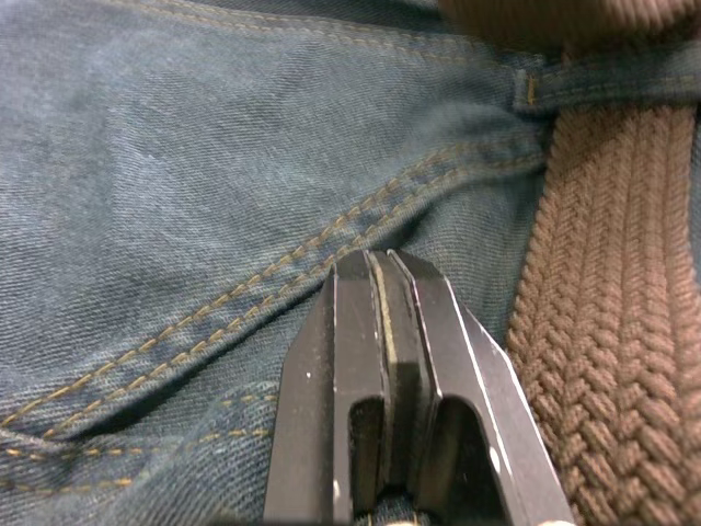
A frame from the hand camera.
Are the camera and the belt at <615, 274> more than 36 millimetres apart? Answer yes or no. Yes.
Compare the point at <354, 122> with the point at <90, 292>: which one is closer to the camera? The point at <90, 292> is nearer.
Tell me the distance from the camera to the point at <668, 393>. 62 millimetres or so.
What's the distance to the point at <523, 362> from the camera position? The depth is 78 millimetres.
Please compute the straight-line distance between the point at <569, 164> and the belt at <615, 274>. Estimated: 35 millimetres.
